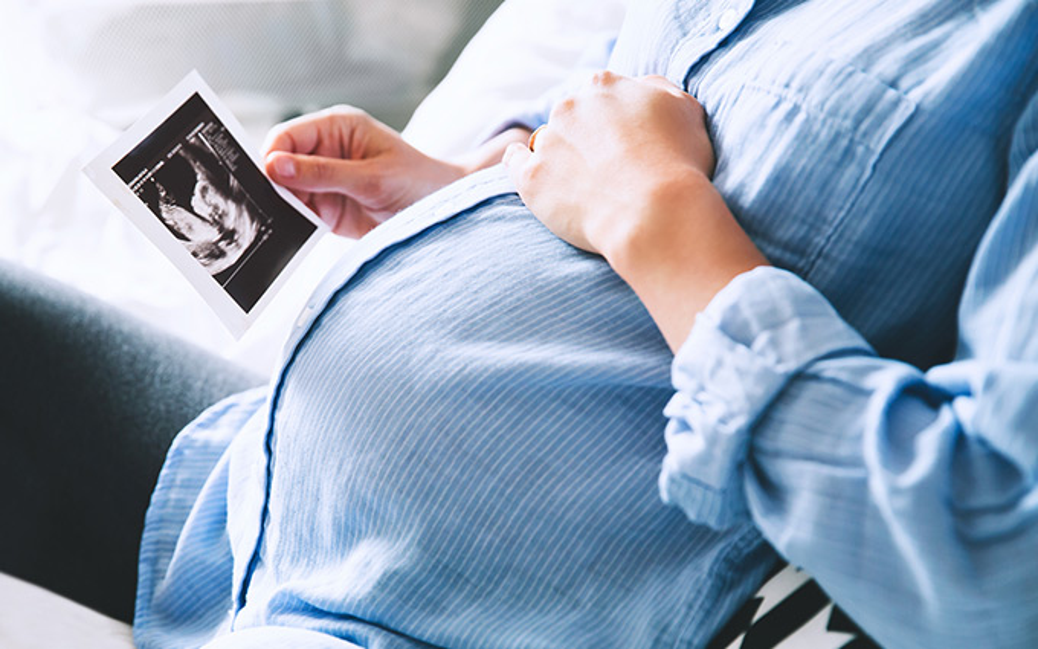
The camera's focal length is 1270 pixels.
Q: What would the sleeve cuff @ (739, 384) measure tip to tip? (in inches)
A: Approximately 3.9in.
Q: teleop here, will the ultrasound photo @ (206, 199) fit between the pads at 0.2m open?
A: Yes.
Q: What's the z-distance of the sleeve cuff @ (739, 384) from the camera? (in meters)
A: Approximately 0.489m.
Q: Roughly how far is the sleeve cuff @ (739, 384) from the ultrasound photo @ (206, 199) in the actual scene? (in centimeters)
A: Approximately 33.6cm.
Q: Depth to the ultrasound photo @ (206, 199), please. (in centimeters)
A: Approximately 68.8cm.
